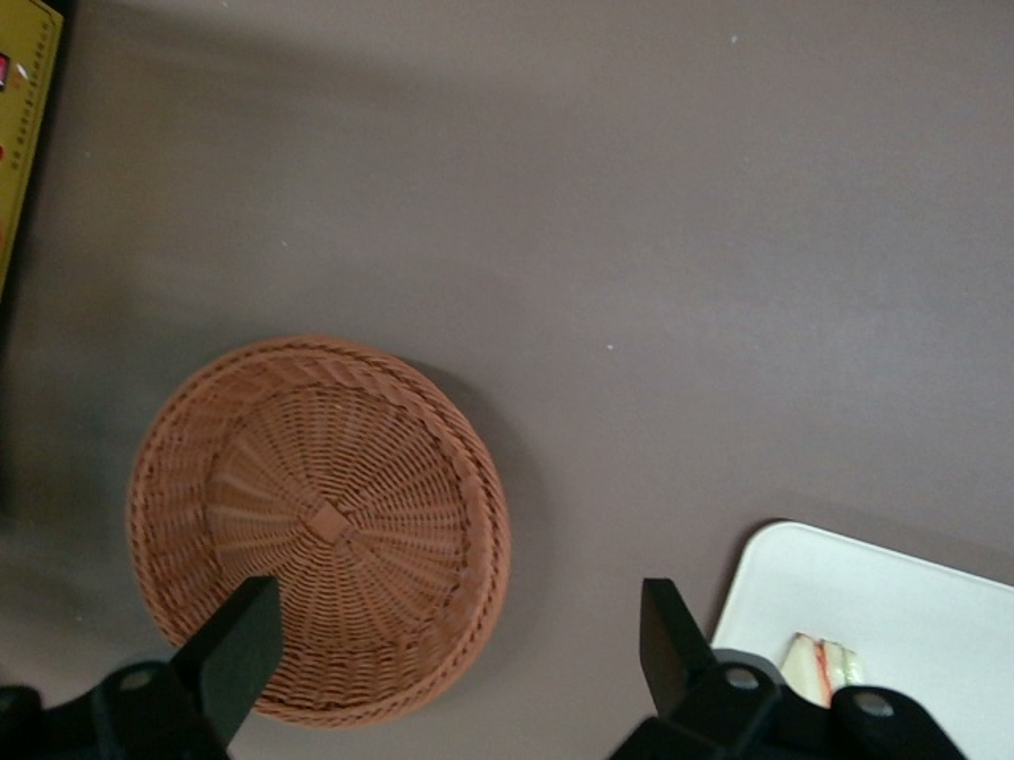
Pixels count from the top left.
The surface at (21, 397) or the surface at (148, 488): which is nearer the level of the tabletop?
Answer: surface at (21, 397)
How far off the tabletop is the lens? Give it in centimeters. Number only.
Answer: 46.8
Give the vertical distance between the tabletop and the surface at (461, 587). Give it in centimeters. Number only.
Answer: 2.5
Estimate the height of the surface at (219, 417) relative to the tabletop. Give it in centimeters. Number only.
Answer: 2.7
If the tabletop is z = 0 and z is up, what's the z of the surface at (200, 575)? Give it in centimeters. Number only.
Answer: 2.5
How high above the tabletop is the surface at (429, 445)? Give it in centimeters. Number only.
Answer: 1.7
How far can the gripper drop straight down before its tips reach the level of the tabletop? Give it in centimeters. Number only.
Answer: 31.2
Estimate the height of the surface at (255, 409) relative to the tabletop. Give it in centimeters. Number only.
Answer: 1.6
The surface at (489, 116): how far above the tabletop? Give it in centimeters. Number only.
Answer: 0.0
